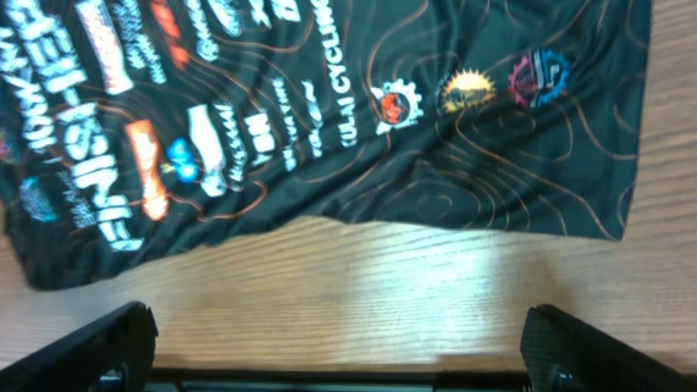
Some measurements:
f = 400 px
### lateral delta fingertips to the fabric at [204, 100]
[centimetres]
12.4 centimetres to the left.

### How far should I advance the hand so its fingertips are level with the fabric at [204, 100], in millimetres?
284 millimetres.

